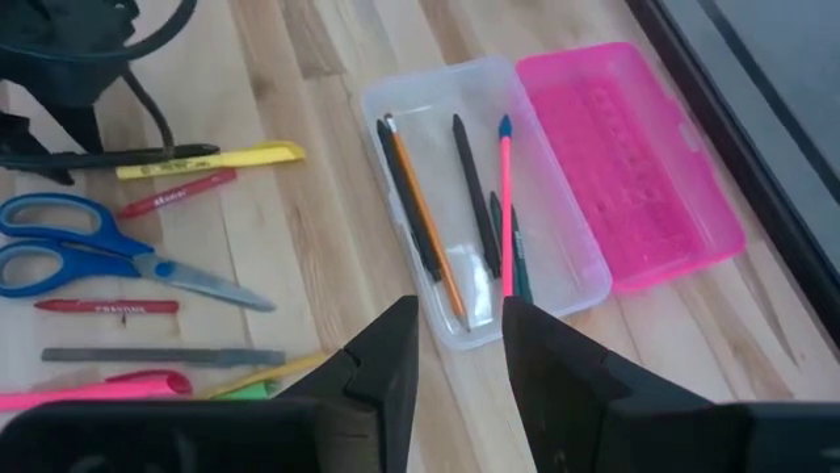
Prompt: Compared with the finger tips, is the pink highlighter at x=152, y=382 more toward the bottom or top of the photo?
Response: bottom

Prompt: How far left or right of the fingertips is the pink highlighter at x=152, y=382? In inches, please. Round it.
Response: 7 inches left

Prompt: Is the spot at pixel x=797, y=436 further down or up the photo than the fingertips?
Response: down

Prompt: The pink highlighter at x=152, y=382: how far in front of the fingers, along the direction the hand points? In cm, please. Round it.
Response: ~13 centimeters

